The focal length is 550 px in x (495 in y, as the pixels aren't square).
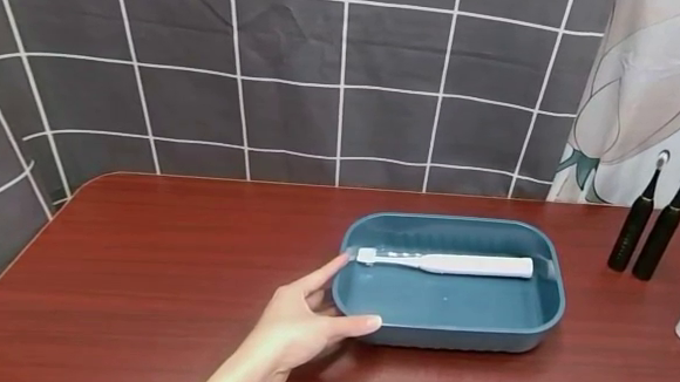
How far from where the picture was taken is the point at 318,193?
812 mm

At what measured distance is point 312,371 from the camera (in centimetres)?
60.6

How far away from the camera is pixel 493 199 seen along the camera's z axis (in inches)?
31.06

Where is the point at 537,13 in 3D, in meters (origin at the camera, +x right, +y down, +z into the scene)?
(0.220, -0.220, 0.571)

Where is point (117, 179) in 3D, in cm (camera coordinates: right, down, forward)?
(-28.9, -2.2, 81.5)

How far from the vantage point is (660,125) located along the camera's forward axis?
0.652 m

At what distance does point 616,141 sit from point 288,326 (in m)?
0.466

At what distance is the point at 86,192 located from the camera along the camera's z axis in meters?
0.797

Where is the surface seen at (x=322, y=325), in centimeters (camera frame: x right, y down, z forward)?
(-1.1, 13.1, 53.4)

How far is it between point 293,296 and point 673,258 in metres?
0.485

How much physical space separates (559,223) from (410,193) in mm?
216

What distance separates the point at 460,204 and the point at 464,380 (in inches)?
11.34

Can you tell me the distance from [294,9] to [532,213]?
0.444m

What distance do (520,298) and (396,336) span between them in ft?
0.500

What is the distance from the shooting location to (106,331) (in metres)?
0.644

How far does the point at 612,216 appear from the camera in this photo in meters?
0.742

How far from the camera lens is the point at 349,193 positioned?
810mm

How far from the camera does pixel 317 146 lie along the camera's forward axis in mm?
756
